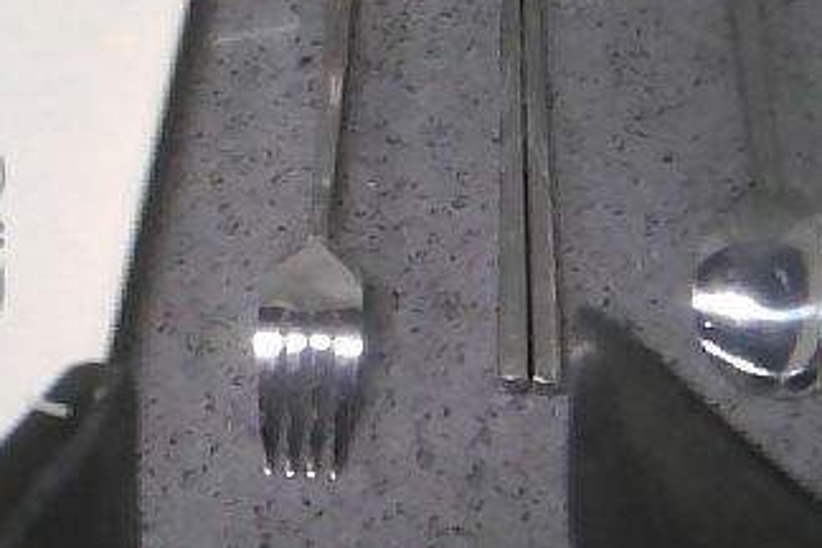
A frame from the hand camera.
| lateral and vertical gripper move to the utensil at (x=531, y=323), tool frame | 4 centimetres right, then 8 centimetres down |
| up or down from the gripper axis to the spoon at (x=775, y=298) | down |
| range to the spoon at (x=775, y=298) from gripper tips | 20 centimetres |
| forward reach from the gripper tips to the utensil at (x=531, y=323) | 16 centimetres |
